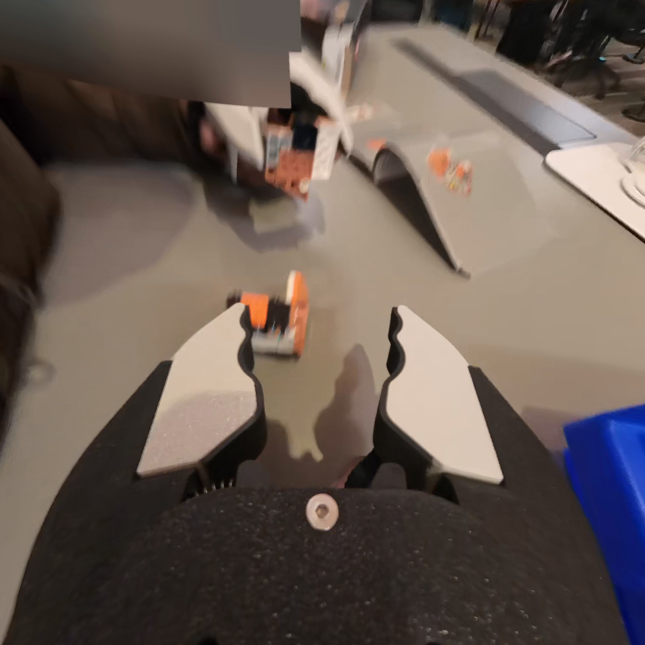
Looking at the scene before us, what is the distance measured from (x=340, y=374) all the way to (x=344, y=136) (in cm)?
15.8

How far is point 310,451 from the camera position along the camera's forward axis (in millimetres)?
162

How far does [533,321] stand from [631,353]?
0.245 ft

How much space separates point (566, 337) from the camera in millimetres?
215

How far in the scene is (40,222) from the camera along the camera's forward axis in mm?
234

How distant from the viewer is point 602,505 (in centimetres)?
12.7

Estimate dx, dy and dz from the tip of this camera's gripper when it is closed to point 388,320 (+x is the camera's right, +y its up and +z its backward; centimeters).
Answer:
(5.2, -0.7, -6.9)

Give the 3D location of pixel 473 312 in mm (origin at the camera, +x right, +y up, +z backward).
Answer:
(124, 8, -222)

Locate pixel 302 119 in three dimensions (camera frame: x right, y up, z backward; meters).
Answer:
(-0.012, 0.121, -0.161)

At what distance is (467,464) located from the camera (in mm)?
62

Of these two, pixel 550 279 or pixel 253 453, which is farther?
pixel 550 279

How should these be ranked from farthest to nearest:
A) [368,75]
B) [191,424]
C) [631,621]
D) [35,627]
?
[368,75] > [631,621] > [191,424] > [35,627]

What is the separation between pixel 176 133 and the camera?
0.271 meters

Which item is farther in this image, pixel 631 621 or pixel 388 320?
pixel 388 320

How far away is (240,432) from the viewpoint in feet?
0.221

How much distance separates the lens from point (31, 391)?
0.168 metres

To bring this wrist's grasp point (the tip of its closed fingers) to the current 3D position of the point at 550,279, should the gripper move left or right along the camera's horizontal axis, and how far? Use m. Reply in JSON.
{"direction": "right", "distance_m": 0.208}

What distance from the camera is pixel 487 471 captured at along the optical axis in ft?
0.201

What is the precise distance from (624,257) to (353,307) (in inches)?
11.11

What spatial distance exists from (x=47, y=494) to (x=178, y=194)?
25.7cm

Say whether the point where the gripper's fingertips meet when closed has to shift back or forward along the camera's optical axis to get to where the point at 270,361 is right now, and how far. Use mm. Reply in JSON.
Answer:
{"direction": "forward", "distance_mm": 45}

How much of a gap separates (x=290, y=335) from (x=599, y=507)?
0.579 ft

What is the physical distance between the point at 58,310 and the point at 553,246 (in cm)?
43.5

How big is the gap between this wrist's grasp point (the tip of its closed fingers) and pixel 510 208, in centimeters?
25.0

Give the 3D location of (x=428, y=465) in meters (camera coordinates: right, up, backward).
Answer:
(0.025, -0.033, -0.063)

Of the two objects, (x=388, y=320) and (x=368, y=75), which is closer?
(x=388, y=320)

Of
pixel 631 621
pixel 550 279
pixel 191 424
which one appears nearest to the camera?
pixel 191 424
